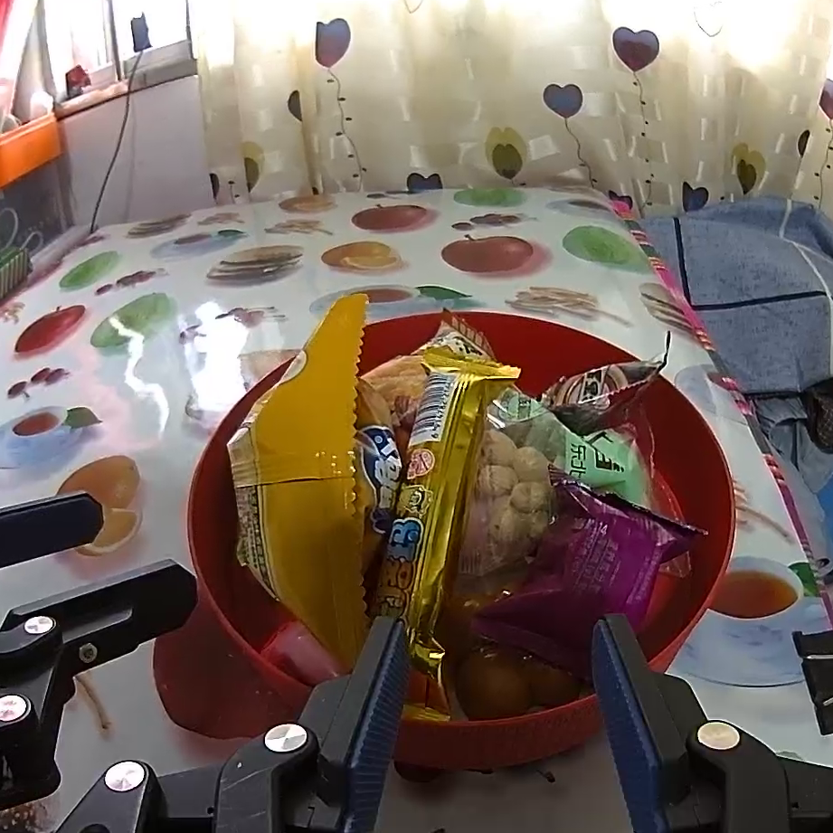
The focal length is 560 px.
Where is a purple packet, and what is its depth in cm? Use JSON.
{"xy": [605, 548], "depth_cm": 16.8}
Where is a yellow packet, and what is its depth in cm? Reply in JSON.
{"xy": [294, 474], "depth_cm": 14.0}
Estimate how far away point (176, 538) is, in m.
0.246
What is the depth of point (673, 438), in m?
0.250
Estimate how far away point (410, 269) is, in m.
0.449
